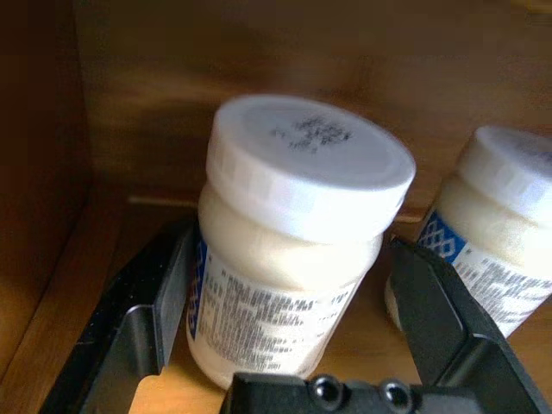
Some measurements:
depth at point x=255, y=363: 105 millimeters.
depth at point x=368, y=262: 92 millimeters.
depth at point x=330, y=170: 76 millimeters.
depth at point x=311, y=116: 99 millimeters.
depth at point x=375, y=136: 100 millimeters.
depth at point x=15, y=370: 116 millimeters.
